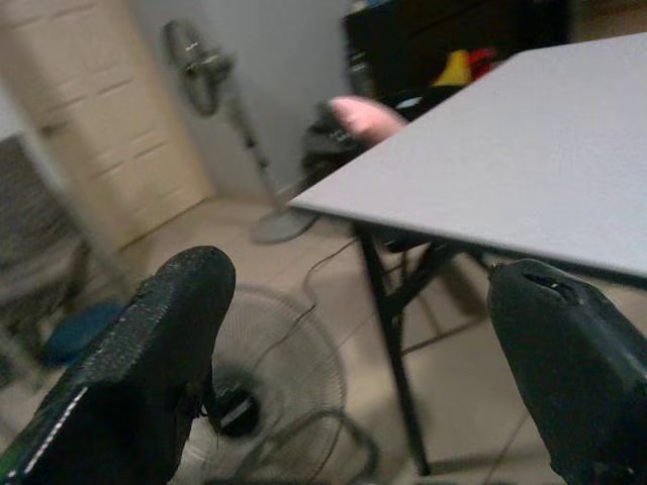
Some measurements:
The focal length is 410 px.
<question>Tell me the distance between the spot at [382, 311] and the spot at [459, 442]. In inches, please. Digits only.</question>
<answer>15.7</answer>
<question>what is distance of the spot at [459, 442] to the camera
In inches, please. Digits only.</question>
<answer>33.4</answer>
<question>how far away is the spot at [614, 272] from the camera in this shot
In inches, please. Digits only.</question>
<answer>10.9</answer>
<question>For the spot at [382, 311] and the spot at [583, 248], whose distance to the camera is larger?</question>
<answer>spot at [382, 311]</answer>
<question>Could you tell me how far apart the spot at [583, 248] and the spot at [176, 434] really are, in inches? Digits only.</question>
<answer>12.9</answer>
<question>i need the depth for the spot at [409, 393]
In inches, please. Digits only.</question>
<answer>29.2</answer>
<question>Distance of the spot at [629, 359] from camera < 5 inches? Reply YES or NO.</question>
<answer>YES</answer>
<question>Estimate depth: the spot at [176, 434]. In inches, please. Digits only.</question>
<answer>2.7</answer>
